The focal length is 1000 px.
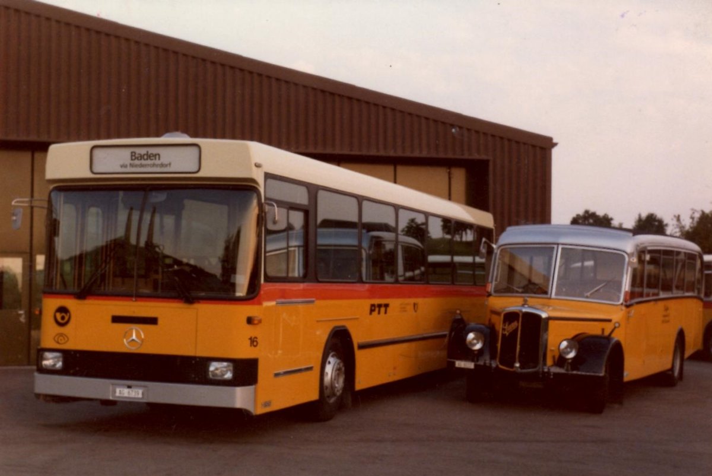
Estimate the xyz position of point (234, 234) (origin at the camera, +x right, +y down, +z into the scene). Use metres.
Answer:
(-1.17, -0.03, 9.59)

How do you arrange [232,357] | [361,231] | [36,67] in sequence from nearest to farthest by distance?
[232,357] < [361,231] < [36,67]

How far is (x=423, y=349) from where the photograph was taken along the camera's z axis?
15.1 metres

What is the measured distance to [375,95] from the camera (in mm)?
21453

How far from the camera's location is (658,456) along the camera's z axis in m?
9.80

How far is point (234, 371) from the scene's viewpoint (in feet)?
31.0

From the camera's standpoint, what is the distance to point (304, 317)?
1070 centimetres

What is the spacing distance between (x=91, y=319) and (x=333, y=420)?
325 centimetres

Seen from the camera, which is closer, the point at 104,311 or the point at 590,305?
the point at 104,311

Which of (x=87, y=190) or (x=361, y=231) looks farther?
(x=361, y=231)

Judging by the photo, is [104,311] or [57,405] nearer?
[104,311]

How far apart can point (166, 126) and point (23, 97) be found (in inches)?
110

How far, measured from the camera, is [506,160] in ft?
74.8

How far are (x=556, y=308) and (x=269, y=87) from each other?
32.1ft

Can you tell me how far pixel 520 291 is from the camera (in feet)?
46.2

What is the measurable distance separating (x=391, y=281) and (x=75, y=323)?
15.9 feet

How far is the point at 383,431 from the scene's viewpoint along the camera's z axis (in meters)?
10.9

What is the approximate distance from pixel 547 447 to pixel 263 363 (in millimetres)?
3011

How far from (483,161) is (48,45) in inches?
382

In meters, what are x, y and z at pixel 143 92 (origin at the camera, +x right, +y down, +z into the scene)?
(-4.28, -2.94, 20.16)

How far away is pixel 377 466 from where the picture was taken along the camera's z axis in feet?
28.9

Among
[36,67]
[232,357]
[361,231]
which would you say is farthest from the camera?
[36,67]

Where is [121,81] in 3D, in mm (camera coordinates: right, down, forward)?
(-4701, -3132, 20000)
